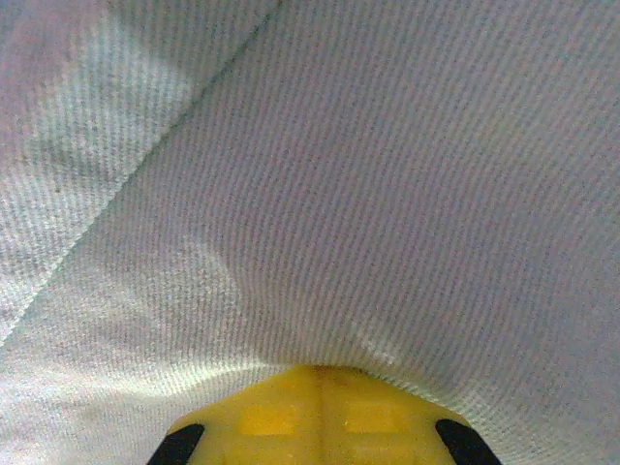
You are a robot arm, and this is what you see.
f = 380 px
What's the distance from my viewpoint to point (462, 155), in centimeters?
6.6
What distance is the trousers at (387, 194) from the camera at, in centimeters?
7.1
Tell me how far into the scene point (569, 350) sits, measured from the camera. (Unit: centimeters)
7.3
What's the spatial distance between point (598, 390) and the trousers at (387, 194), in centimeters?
5.8
